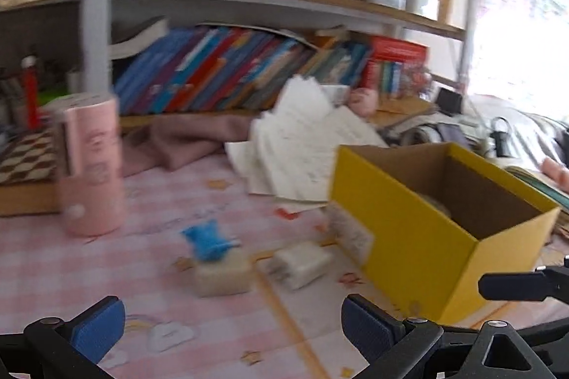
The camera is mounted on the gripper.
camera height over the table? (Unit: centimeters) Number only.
25.9
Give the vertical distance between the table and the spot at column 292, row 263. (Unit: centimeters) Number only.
2.6
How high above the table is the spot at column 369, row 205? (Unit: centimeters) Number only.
7.7
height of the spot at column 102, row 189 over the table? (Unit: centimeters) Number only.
6.2
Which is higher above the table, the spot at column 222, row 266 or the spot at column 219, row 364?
spot at column 222, row 266
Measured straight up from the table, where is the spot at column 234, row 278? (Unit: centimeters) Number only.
2.0
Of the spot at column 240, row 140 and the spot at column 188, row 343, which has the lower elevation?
spot at column 188, row 343
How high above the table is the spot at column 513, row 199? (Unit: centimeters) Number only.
9.1
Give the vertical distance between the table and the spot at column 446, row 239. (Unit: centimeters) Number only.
10.3
